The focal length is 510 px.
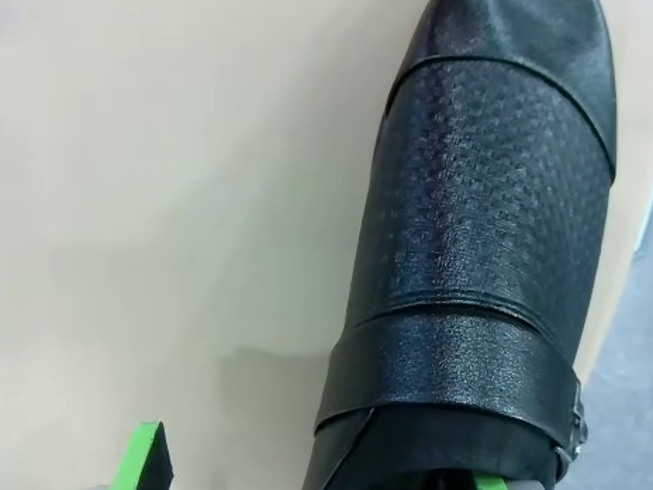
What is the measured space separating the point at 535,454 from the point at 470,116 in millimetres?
88

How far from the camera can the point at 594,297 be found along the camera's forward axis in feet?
0.623

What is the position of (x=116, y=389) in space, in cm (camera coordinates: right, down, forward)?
(-9.1, 6.2, 20.3)

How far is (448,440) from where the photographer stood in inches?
3.91

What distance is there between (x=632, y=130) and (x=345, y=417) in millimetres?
161

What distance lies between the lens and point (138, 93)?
0.594 ft

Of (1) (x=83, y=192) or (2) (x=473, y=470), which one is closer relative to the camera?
(2) (x=473, y=470)

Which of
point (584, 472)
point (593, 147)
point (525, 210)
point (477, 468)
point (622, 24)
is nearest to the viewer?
point (477, 468)

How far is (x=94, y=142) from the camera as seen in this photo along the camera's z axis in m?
0.184

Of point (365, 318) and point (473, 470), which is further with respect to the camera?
point (365, 318)

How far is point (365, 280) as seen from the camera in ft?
0.444

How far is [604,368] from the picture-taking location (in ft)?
3.790

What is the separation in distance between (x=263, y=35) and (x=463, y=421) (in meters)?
0.146

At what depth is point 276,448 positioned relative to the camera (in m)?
0.205

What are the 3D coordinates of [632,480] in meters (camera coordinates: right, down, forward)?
(0.914, 0.669, 1.198)

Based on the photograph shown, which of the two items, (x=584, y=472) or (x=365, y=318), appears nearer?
(x=365, y=318)

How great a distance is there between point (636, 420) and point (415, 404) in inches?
56.21

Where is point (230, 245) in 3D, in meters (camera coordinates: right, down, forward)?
(-0.036, 0.000, 0.190)

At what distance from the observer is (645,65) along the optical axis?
17.3 centimetres

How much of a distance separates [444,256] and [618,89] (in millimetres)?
123

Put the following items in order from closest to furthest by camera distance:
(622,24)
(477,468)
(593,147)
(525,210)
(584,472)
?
(477,468) → (525,210) → (593,147) → (622,24) → (584,472)

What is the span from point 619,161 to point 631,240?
33 mm

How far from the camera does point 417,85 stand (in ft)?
0.472
